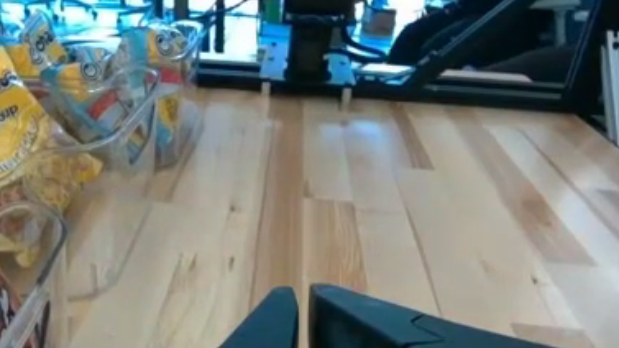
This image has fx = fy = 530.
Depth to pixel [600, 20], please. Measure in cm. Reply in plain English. Pixel [600, 20] lies at roughly 72.0 centimeters from the camera.
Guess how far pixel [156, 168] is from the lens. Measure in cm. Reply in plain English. Measured from the camera, pixel [156, 168] is 49.6 centimeters away.
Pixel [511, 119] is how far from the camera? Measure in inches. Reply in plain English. Relative to the camera, pixel [511, 119] sits at a depth of 28.4 inches.
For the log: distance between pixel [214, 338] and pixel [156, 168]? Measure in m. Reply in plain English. The distance from pixel [214, 338] to pixel [156, 168] is 0.238 meters.
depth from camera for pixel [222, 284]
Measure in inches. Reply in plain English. Pixel [222, 284] sits 13.6 inches from the camera.
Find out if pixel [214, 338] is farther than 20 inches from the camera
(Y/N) N.
